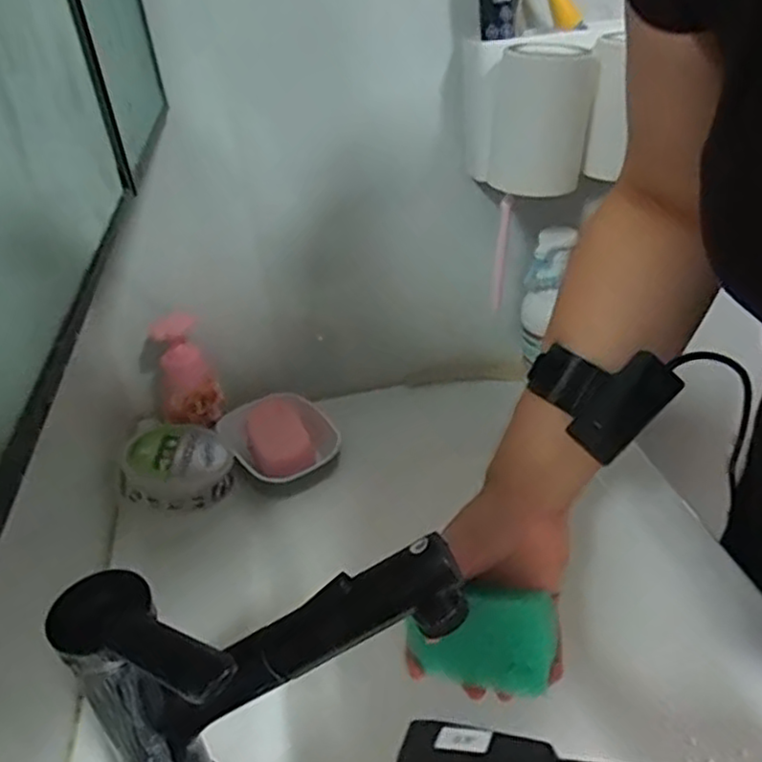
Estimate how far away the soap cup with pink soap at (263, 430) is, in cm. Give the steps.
Edge pixels: (237, 461), (323, 413)
Real size ≈ 9.4 cm
Size in pixels = √((323 - 237)² + (461 - 413)²) = 98 px
Focal length ≈ 690 px
Distance from the camera = focal length · real size / size in pixels = 690 · 9.4 / 98 = 66.2 cm
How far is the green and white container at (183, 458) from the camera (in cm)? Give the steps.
Edge pixels: (119, 465), (234, 465)
Real size ≈ 10.3 cm
Size in pixels = 234 - 119 = 115 px
Distance from the camera = focal length · real size / size in pixels = 690 · 10.3 / 115 = 61.8 cm
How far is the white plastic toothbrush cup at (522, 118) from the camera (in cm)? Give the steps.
Edge pixels: (530, 38), (530, 198)
Real size ≈ 13.2 cm
Size in pixels = 198 - 38 = 160 px
Distance from the camera = focal length · real size / size in pixels = 690 · 13.2 / 160 = 56.9 cm
